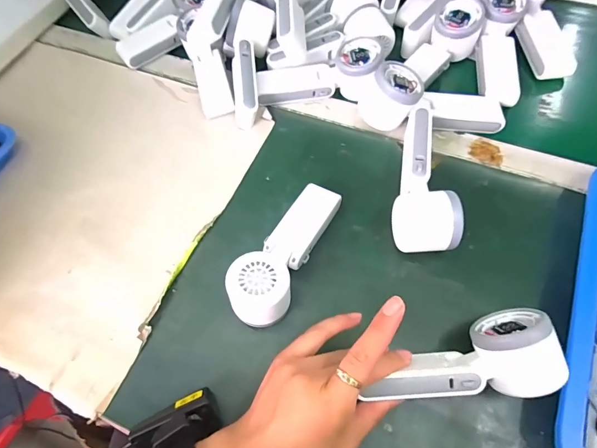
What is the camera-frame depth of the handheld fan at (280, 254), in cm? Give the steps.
Edge pixels: (311, 183), (242, 321)
Physical span across the view ≈ 15.5 cm
Span in pixels = √((311 - 242)² + (321 - 183)²) = 154 px
Focal length ≈ 370 px
Distance from the camera = focal length · physical span / span in pixels = 370 · 15.5 / 154 = 37.2 cm
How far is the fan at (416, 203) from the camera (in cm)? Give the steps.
Edge pixels: (424, 100), (423, 252)
Physical span across the view ≈ 15.8 cm
Span in pixels = √((424 - 423)² + (252 - 100)²) = 152 px
Distance from the camera = focal length · physical span / span in pixels = 370 · 15.8 / 152 = 38.5 cm
